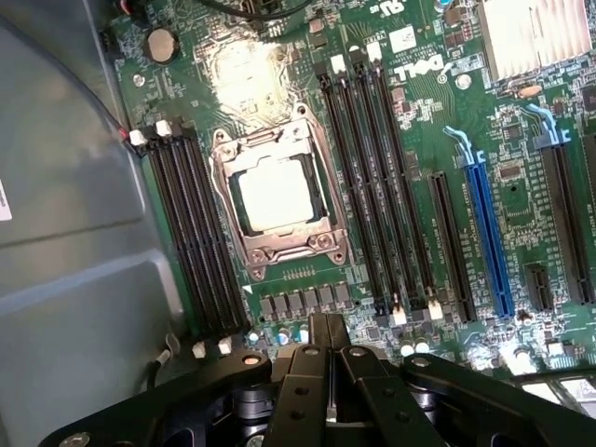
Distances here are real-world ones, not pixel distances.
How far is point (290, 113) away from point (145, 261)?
136mm

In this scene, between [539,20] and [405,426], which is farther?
[539,20]

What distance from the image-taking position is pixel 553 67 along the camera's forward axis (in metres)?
0.19

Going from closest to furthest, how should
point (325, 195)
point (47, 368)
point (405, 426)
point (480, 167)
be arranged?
point (405, 426), point (47, 368), point (480, 167), point (325, 195)

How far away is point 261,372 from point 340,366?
0.98 inches

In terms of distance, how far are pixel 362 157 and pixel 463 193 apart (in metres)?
0.06

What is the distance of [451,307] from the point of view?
0.22 metres

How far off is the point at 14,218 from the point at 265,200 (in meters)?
0.13

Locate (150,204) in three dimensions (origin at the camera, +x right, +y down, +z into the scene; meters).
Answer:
(-0.102, -0.016, 0.254)

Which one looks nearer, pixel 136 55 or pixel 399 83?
pixel 399 83

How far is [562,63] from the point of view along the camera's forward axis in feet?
0.63

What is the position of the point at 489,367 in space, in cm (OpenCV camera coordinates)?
(11.7, 8.5, 22.2)

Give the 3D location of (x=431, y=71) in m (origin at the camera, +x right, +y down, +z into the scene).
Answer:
(0.076, -0.088, 0.205)

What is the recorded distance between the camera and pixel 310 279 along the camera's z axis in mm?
239

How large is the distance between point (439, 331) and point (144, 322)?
185mm

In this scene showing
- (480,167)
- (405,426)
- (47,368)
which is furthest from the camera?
(480,167)

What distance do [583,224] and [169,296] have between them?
0.857ft

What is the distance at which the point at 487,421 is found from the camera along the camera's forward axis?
86 mm

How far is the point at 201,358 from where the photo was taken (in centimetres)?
25.0

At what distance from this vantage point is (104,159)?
226mm

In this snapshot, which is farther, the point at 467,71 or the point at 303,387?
the point at 467,71

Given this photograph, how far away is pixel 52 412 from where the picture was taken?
0.16m

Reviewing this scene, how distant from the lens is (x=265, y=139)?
0.743 ft
